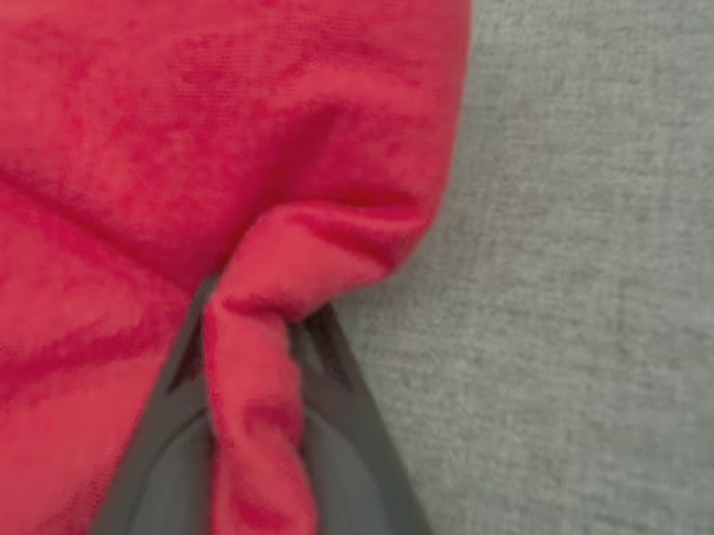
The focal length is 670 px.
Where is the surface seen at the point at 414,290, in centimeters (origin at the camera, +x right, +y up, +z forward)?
(0.8, -0.3, 10.5)

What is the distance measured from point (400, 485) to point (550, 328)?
39 mm

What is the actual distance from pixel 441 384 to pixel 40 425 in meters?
0.054

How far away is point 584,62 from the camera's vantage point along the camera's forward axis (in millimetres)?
128

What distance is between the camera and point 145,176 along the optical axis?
0.092 m

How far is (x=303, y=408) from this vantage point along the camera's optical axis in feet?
0.248

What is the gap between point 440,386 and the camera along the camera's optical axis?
9.6 cm

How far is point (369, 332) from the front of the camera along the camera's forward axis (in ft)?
0.332

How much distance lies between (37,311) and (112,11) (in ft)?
0.150

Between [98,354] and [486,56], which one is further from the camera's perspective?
[486,56]

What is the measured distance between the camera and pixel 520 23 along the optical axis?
136mm

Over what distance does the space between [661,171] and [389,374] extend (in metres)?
0.054

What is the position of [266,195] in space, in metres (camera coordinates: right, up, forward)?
(-0.012, 0.010, 0.092)

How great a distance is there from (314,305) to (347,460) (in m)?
0.022

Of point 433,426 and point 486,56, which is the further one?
point 486,56

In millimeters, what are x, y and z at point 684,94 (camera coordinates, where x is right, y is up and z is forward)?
(53, 29, 121)

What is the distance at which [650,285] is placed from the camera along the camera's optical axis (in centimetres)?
10.2

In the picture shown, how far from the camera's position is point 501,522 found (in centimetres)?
8.6

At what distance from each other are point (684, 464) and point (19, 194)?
0.311 ft

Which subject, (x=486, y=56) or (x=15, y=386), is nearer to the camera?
(x=15, y=386)

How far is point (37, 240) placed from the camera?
3.67 inches
